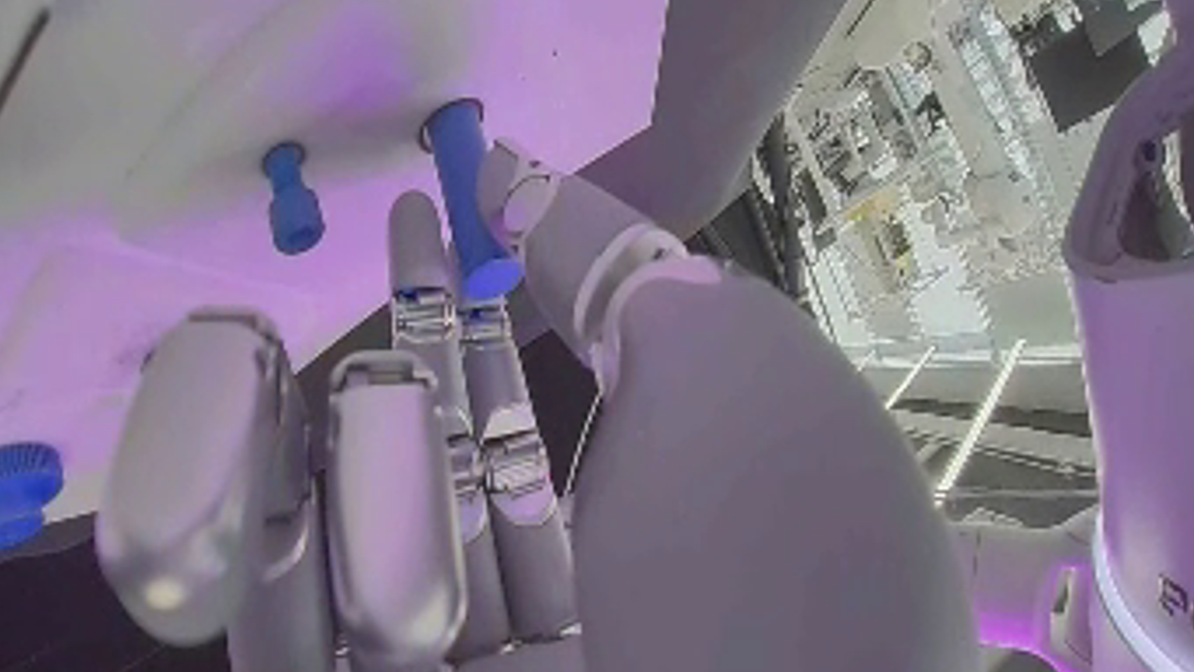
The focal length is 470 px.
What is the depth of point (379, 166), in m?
0.13
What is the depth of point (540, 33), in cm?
12.7
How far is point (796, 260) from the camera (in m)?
0.62
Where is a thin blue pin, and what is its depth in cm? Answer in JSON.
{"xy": [295, 222], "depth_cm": 9.5}
